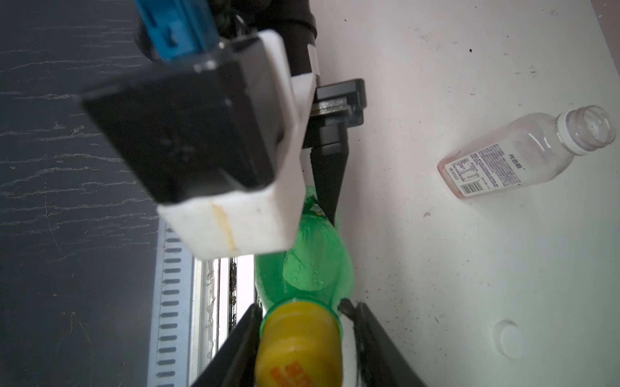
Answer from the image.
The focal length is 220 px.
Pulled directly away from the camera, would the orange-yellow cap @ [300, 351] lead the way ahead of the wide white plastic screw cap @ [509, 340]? no
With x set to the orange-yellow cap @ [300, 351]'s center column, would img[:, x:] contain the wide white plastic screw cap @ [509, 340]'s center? yes
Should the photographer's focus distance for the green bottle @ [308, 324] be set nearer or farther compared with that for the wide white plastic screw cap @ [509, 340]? nearer
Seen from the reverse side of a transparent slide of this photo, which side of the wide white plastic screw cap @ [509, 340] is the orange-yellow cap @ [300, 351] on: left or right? right
